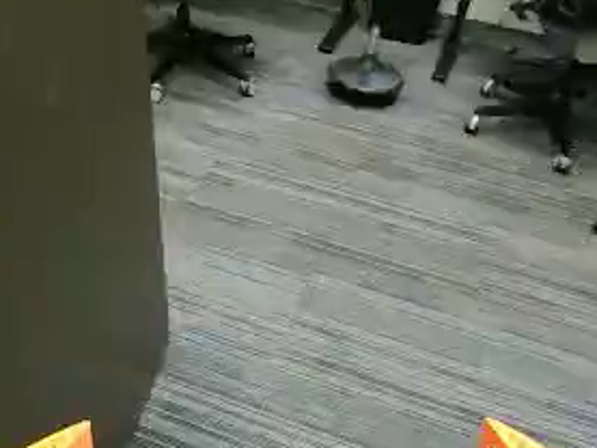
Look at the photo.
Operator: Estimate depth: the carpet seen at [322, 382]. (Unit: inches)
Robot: I'd estimate 44.9 in.
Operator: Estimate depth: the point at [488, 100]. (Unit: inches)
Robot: I'd estimate 95.8 in.
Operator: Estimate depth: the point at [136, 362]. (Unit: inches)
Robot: I'd estimate 35.6 in.
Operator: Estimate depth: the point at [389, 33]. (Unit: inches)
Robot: I'd estimate 111.8 in.
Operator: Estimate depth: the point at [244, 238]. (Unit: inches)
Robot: I'd estimate 59.2 in.
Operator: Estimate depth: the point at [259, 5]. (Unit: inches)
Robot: I'd estimate 118.5 in.
